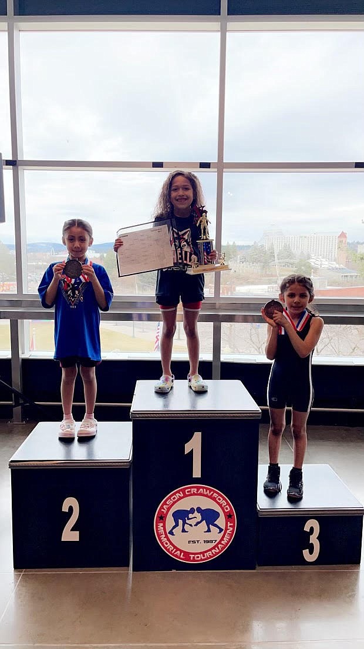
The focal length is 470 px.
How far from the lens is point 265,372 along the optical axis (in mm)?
4035

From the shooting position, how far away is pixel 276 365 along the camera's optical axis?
7.43ft

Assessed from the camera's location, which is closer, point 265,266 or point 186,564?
point 186,564

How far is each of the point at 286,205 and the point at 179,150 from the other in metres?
1.01

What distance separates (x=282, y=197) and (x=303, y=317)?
205 centimetres

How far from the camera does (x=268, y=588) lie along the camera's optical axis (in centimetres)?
203

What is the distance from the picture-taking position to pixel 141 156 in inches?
152

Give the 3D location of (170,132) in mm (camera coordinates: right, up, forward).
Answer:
(-95, 1583, 3850)

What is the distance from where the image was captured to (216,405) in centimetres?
214

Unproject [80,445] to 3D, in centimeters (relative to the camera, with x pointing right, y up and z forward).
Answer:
(-50, -60, 231)

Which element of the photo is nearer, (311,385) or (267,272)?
(311,385)

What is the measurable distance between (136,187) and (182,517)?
2795 mm

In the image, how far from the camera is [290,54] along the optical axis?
3779 mm

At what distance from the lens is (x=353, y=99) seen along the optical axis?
382cm

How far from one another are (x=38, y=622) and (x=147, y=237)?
1.77 meters

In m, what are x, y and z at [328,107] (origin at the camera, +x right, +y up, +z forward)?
(1.20, 1.78, 3.82)

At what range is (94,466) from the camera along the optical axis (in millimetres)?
2105

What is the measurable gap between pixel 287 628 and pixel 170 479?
727 millimetres

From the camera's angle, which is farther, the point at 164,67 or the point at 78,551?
the point at 164,67

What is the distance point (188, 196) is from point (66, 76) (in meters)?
2.18

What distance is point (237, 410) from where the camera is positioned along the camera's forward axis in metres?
2.07
